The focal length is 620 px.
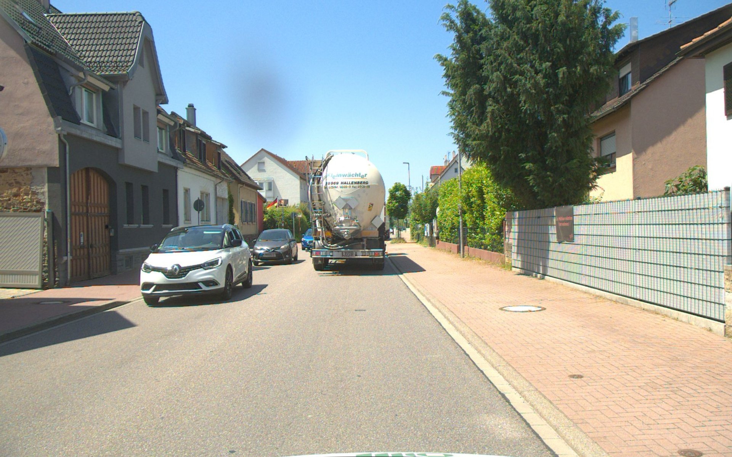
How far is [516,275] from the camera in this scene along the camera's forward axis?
1683 centimetres

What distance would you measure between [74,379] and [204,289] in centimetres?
648

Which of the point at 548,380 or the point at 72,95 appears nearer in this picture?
the point at 548,380

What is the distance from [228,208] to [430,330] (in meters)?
34.2

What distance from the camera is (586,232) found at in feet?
42.1

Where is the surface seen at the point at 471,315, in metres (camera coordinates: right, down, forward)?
(1.61, 1.41, 10.04)

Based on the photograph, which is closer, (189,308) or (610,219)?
(610,219)

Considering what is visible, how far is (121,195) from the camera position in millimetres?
22219

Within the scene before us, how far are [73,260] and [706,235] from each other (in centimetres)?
1661

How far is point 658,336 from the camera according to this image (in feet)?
25.5

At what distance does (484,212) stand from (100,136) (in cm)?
1370

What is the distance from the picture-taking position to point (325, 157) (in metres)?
19.7

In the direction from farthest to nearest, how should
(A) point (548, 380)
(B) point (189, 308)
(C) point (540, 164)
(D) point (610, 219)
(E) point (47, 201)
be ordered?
(E) point (47, 201), (C) point (540, 164), (B) point (189, 308), (D) point (610, 219), (A) point (548, 380)

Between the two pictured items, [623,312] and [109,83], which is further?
[109,83]

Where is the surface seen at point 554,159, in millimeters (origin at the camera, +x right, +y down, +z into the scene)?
(4345, -1488, 14680)

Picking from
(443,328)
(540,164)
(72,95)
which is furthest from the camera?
(72,95)

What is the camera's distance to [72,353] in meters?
8.03

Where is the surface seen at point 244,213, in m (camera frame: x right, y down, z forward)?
(-9.93, -0.85, 47.96)

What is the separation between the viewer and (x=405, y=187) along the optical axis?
54436 mm

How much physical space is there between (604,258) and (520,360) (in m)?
5.97

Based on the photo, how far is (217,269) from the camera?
43.2 ft

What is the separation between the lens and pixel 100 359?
7460mm

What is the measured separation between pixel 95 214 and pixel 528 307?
1556 cm
